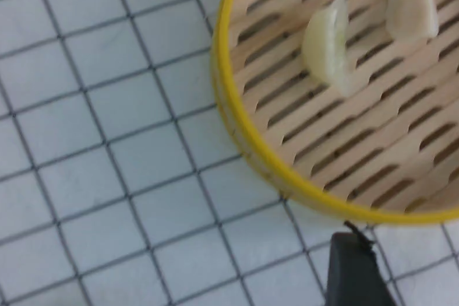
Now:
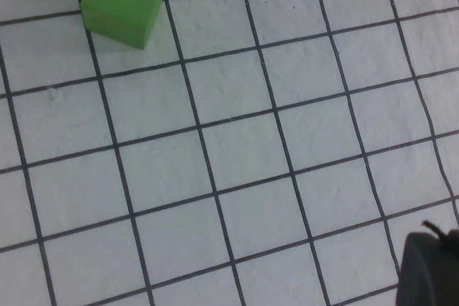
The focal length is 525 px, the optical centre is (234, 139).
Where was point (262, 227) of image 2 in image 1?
out of view
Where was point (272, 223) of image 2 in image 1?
out of view
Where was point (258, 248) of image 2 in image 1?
out of view
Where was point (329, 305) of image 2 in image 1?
out of view
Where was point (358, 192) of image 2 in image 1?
out of view
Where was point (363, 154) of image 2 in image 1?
out of view
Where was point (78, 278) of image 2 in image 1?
out of view
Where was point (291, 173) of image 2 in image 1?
out of view
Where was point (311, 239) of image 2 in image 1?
out of view
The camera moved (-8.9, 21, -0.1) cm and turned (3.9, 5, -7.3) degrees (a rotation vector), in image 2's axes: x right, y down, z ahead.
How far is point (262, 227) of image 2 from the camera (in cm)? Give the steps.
Same point in image 1: out of view, so can't triangulate
Estimated depth ≈ 30.7 cm
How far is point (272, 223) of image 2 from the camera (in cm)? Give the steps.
Same point in image 1: out of view, so can't triangulate
Estimated depth ≈ 30.9 cm
